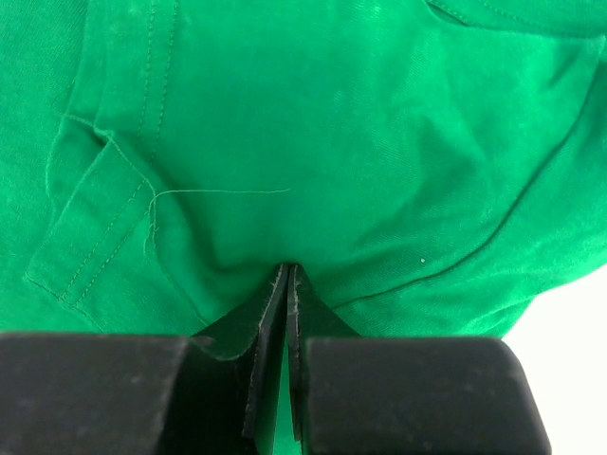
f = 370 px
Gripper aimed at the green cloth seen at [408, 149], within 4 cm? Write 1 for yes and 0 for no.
0
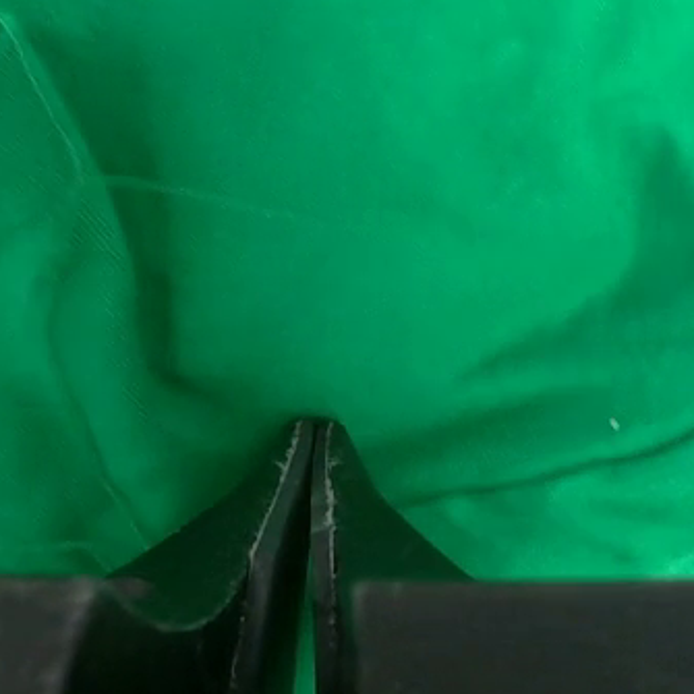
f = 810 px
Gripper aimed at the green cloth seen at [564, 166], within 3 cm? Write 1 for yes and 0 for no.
0
